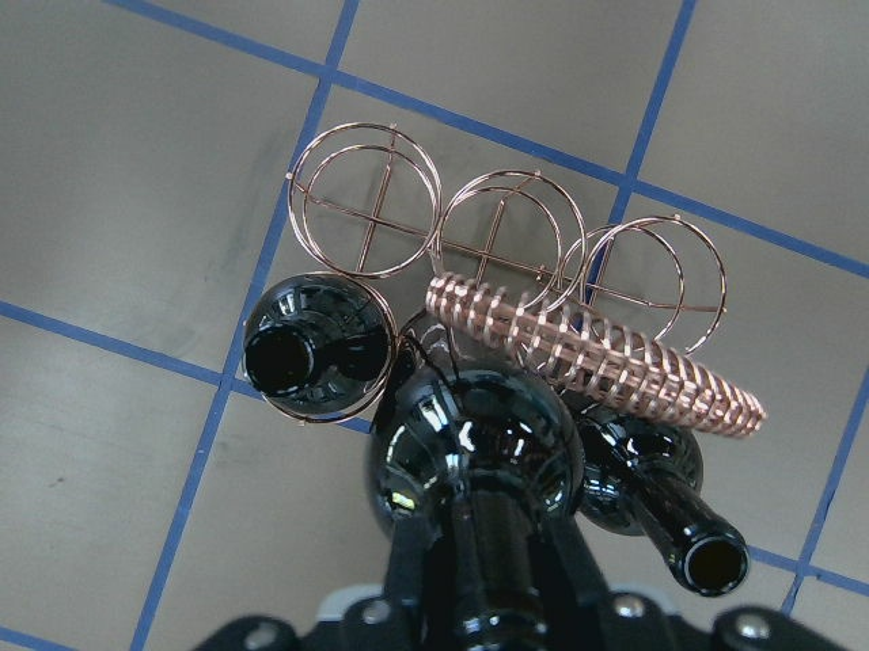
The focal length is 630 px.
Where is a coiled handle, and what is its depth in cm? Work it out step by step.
Pixel: (598, 358)
Edges: (433, 280), (756, 432)
Span in pixels = √((756 − 433)² + (432 − 280)²) = 357 px
Real span ≈ 9.2 cm
Depth = focal length × real span ÷ span in pixels = 630 × 9.2 ÷ 357 = 16.2 cm
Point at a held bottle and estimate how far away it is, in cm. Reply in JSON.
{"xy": [477, 436], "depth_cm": 18.4}
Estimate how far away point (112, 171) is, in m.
0.453
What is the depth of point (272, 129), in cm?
45.6
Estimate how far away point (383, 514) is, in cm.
19.6
